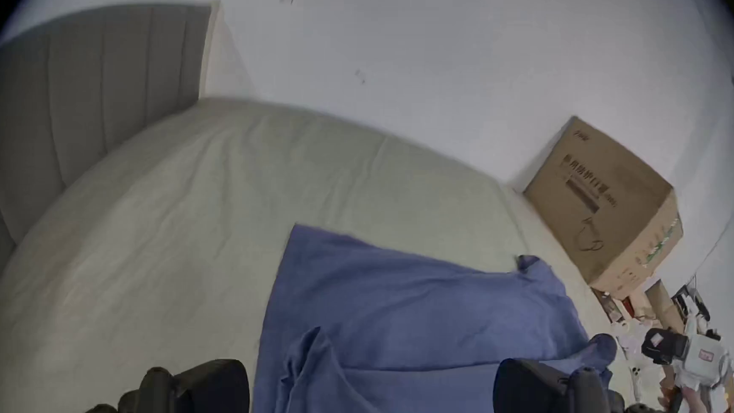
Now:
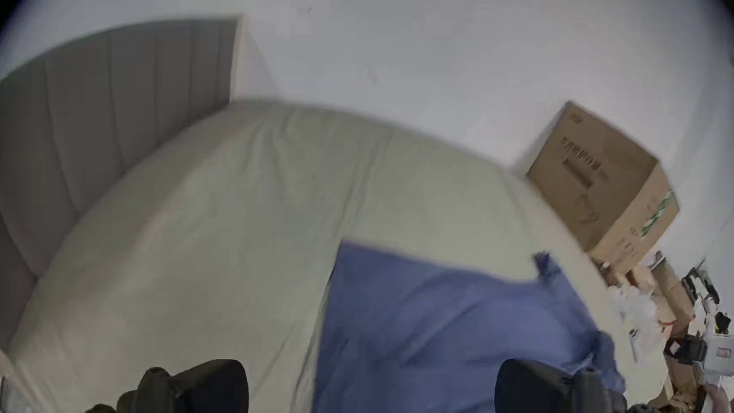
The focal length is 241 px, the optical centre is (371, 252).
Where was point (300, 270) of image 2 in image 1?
[238, 356]
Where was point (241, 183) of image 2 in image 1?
[177, 208]
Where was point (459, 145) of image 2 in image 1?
[453, 159]
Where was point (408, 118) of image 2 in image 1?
[398, 126]
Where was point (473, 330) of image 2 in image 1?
out of view
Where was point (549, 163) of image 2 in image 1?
[549, 182]
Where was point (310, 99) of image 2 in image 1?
[287, 100]
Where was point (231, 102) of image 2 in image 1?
[201, 100]
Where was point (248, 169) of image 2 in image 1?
[191, 188]
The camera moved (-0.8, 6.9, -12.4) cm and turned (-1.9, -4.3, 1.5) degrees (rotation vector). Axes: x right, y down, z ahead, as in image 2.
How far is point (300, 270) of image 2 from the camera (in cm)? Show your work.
Same point in image 1: (238, 356)
Lens distortion: too large to triangulate
Depth by eye ≈ 32.6 cm
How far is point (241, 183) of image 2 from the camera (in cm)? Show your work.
Same point in image 1: (177, 208)
Lens distortion: too large to triangulate
Depth by eye ≈ 41.4 cm
